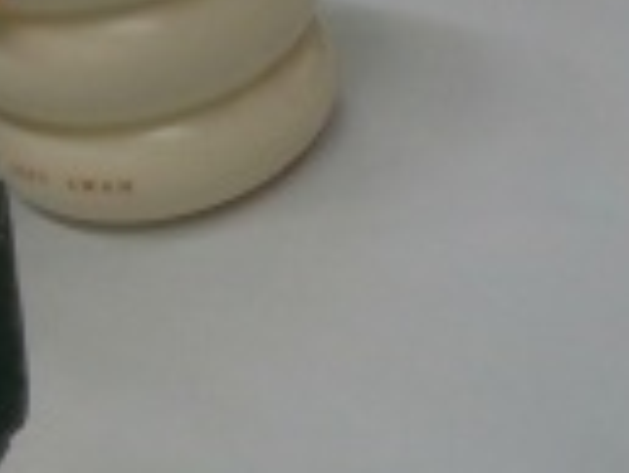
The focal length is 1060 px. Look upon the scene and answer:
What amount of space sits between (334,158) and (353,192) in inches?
0.69

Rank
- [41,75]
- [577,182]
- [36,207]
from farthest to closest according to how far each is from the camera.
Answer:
1. [36,207]
2. [577,182]
3. [41,75]

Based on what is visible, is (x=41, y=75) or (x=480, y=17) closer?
(x=41, y=75)

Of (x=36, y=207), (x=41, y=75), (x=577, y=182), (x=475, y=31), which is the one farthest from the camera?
(x=475, y=31)

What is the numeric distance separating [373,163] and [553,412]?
102 millimetres

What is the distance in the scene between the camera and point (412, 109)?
31.8cm

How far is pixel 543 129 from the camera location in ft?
0.987

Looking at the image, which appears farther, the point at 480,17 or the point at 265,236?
the point at 480,17

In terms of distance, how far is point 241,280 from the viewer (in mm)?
272

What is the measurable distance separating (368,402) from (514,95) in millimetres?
123

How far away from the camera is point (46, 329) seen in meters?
0.270

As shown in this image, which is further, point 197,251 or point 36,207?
point 36,207

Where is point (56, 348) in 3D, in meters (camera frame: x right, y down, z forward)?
(-0.061, 0.026, 0.265)

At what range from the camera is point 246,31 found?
0.865 ft

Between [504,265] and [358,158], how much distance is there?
0.205ft

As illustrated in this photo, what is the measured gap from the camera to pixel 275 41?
0.272 meters

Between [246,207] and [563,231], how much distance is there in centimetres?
8.7

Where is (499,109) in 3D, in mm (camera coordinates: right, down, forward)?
(56, -38, 311)

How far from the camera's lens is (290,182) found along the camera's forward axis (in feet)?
0.987

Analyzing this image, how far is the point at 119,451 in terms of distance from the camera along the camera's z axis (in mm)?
237

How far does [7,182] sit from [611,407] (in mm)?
178

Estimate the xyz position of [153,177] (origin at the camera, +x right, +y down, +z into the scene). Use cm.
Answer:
(-4.0, -1.5, 27.6)

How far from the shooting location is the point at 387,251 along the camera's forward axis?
27.2 cm
